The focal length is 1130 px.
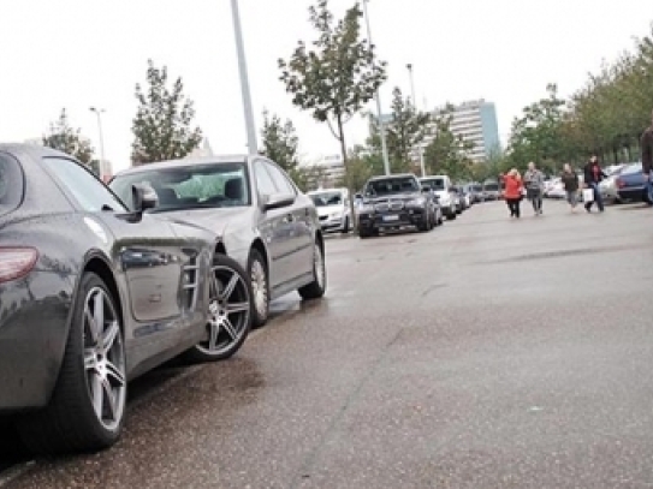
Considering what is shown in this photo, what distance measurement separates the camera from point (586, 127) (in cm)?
7170

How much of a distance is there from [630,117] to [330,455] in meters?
54.2

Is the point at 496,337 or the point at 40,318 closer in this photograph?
the point at 40,318

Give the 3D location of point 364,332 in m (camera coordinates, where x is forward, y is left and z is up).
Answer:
(7.91, -0.26, -0.60)

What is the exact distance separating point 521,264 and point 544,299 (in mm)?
4099

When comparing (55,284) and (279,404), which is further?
(279,404)

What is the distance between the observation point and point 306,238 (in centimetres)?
1086

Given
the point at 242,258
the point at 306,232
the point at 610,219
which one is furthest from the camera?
the point at 610,219

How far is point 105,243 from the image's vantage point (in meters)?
4.91

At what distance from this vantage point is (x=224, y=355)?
7195mm

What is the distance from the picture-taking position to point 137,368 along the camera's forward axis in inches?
205

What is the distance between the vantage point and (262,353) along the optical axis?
7.35m

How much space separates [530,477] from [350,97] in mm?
36325

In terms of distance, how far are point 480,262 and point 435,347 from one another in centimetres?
746

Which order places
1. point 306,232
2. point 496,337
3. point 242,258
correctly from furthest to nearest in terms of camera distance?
point 306,232, point 242,258, point 496,337

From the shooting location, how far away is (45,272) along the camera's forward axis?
417cm

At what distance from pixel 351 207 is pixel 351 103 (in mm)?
3696

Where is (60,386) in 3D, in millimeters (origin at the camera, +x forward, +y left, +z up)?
(4251, 1007, -539)

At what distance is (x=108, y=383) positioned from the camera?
4.69 metres

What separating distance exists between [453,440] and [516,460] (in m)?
0.39

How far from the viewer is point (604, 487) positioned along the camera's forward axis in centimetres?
363

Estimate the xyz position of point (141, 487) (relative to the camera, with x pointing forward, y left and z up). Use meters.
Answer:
(3.94, 0.64, -0.84)

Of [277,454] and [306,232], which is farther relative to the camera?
[306,232]
